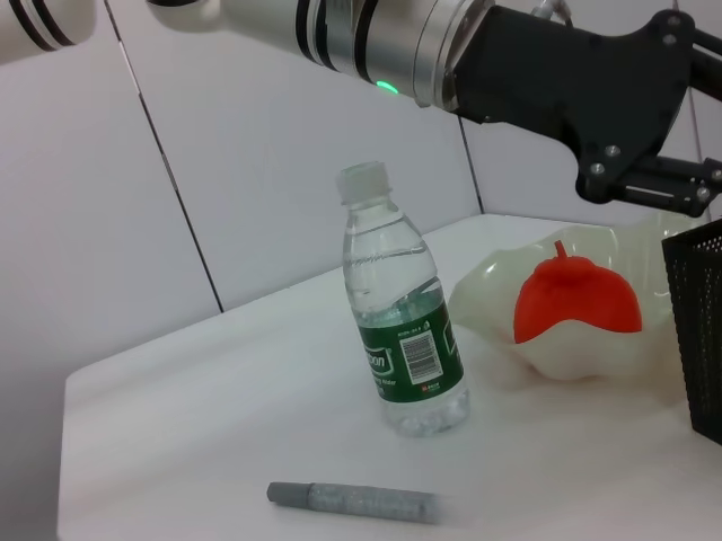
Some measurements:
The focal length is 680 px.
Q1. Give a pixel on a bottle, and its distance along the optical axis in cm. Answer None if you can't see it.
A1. column 401, row 327, 42.0 cm

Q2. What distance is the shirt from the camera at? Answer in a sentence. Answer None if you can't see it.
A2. None

